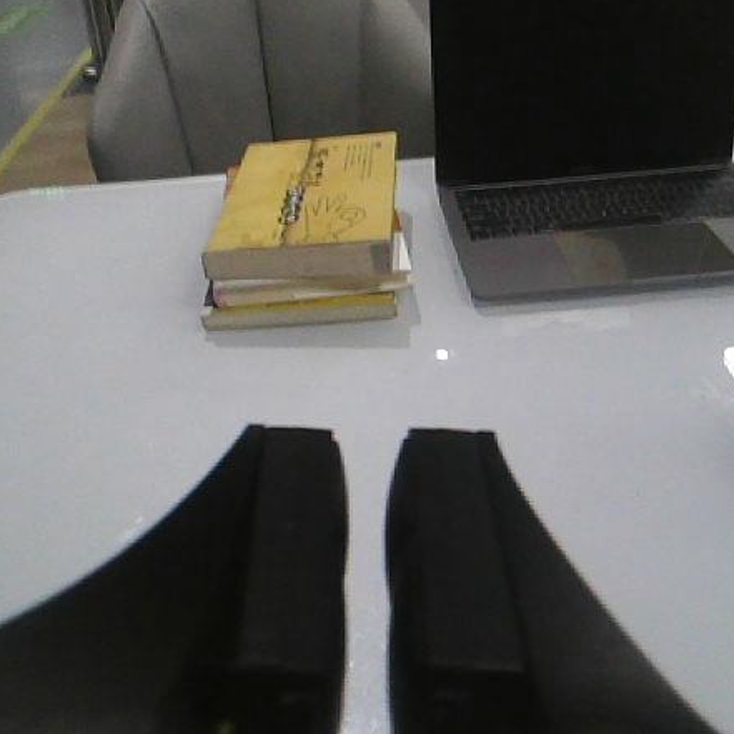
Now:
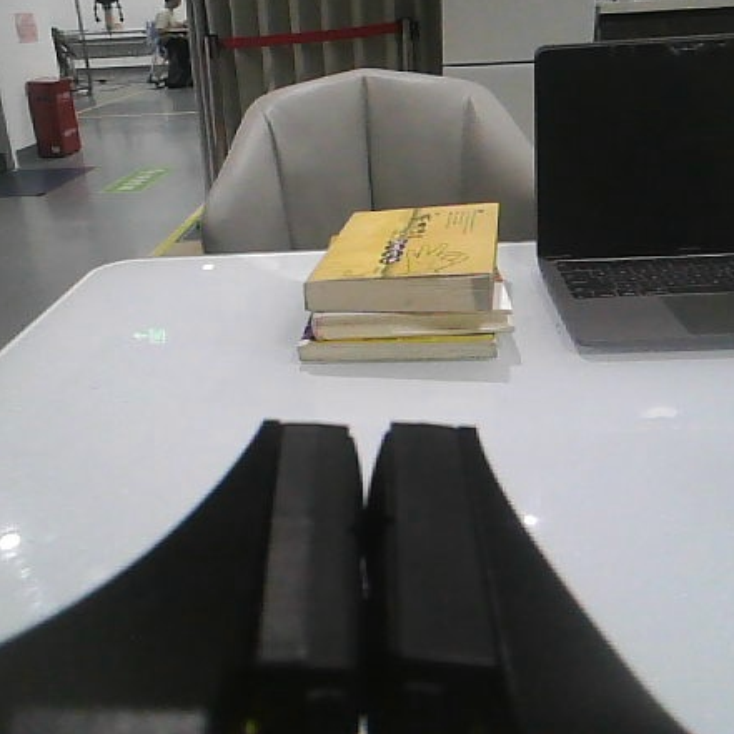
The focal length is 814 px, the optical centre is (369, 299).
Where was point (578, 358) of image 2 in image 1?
[474, 313]
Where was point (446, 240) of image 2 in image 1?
[345, 189]
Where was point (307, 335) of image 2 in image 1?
[209, 301]
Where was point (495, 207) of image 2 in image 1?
[392, 138]
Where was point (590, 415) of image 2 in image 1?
[484, 384]
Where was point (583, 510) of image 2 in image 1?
hidden
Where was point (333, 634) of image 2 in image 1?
on the gripper
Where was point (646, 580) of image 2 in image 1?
hidden
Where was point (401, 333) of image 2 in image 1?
[304, 297]
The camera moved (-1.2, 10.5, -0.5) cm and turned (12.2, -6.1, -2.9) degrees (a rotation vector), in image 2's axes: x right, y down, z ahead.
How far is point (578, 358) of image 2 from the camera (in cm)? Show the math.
Same point in image 1: (474, 313)
Lens distortion: small
Corrected for the turn = (474, 313) rotated by (-12.2, 6.1, 2.9) degrees = (563, 500)
Disparity in y = 500 - 358 = 142 px
Pixels from centre = 500 - 299 = 201 px
Depth = (focal length * move down - pixels from centre * move ahead) / disparity = (814 * 10.5 - 201 * (-0.5)) / 142 = (8547 - (-100.5)) / 142 = 8647.5 / 142 = 60.9 cm
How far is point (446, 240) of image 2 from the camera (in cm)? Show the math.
Same point in image 1: (345, 189)
Lens distortion: small
Corrected for the turn = (345, 189) rotated by (-12.2, 6.1, 2.9) degrees = (433, 364)
Disparity in y = 364 - 240 = 124 px
Pixels from centre = 364 - 299 = 65 px
Depth = (focal length * move down - pixels from centre * move ahead) / disparity = (814 * 10.5 - 65 * (-0.5)) / 124 = (8547 - (-32.5)) / 124 = 8579.5 / 124 = 69.2 cm
